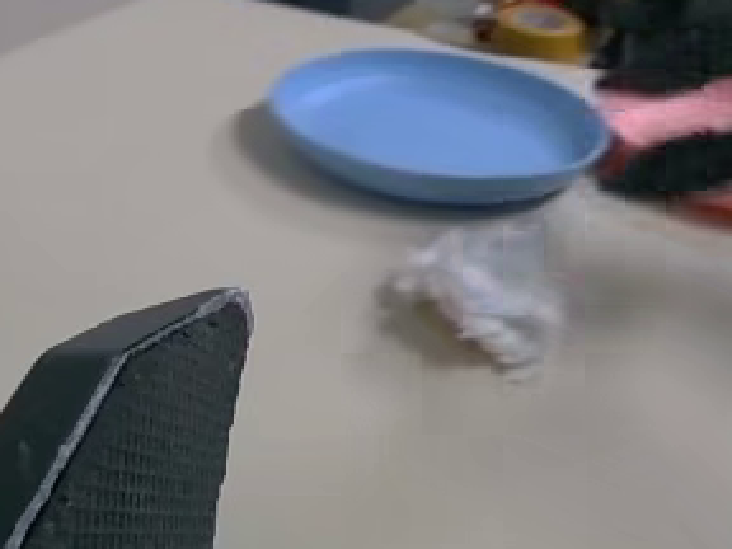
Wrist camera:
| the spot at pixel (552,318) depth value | 41 cm |
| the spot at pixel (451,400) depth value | 37 cm |
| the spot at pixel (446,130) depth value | 58 cm |
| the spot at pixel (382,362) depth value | 38 cm |
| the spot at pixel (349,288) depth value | 43 cm |
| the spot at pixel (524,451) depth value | 34 cm |
